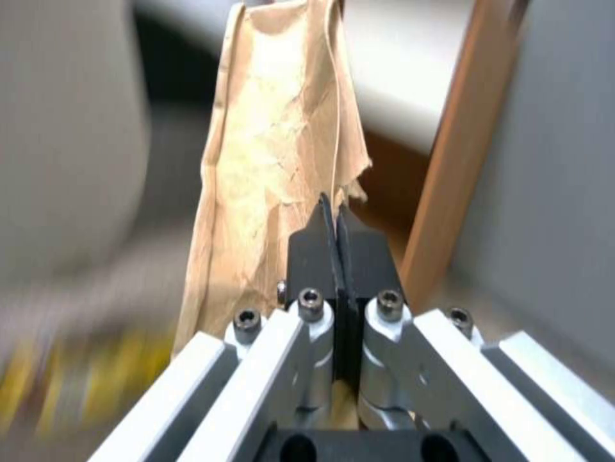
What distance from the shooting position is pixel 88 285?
42.9 cm

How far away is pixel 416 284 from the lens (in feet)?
1.631

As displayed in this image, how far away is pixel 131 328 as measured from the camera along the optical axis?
1.268 ft

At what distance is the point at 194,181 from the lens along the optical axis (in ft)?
2.129

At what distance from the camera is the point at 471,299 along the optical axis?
2.087ft

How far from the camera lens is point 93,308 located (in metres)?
0.403
